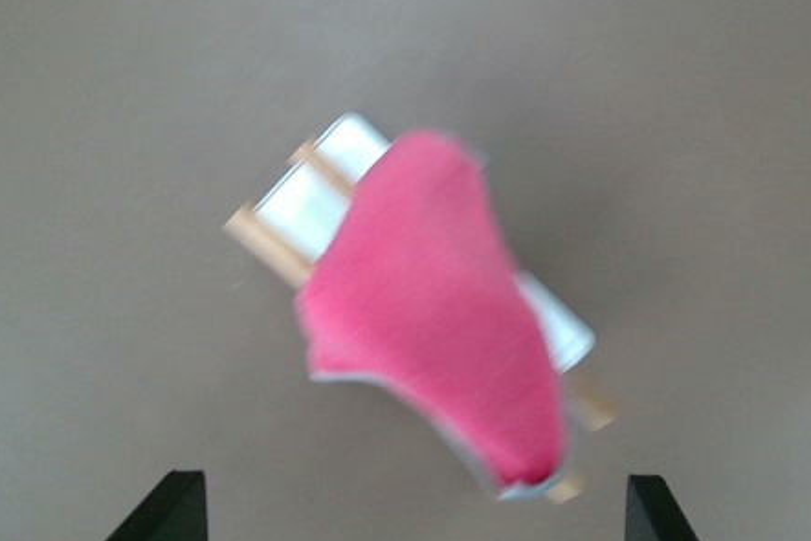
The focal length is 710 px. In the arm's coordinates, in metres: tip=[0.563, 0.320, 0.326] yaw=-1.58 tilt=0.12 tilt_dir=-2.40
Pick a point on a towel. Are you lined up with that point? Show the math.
Towel: at (433, 321)
Where the gripper would land: (414, 278)
Offset right in the image ≈ 0.009 m
Offset up in the image ≈ -0.019 m
Image right, in the arm's axes = (cos(yaw), sin(yaw)) = (cos(-1.58), sin(-1.58)) = (-0.009, -1.000)
Image up, in the arm's axes = (-sin(yaw), cos(yaw)) = (1.000, -0.009)
Move = offset right × image right + offset up × image up = 0.009 × (-0.009, -1.000) + (-0.019) × (1.000, -0.009) = (-0.019, -0.009) m
Goal = tip + move = (0.563, 0.320) + (-0.019, -0.009) = (0.544, 0.311) m
Length of the move = √((-0.019)² + (-0.009)²) = 0.021 m
Lined up (within 0.02 m)? 0.021 ≥ 0.02, so no
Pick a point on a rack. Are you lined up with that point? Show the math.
Rack: at (331, 178)
Where the gripper would land: (414, 278)
Offset right in the image ≈ -0.056 m
Offset up in the image ≈ 0.032 m
Image right, in the arm's axes = (cos(yaw), sin(yaw)) = (cos(-1.58), sin(-1.58)) = (-0.009, -1.000)
Image up, in the arm's axes = (-sin(yaw), cos(yaw)) = (1.000, -0.009)
Move = offset right × image right + offset up × image up = -0.056 × (-0.009, -1.000) + 0.032 × (1.000, -0.009) = (0.033, 0.056) m
Goal = tip + move = (0.563, 0.320) + (0.033, 0.056) = (0.596, 0.376) m
Length of the move = √(0.033² + 0.056²) = 0.065 m
Lined up (within 0.02 m)? 0.065 ≥ 0.02, so no
